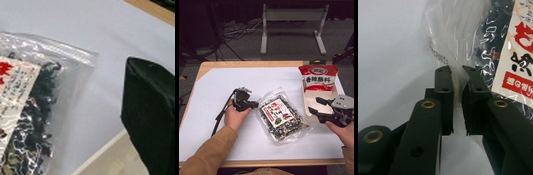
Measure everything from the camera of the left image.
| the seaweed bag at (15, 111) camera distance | 261 mm |
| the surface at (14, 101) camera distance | 267 mm |
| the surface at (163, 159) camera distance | 83 mm |
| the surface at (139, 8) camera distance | 511 mm |
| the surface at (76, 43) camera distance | 386 mm |
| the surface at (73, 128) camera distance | 294 mm |
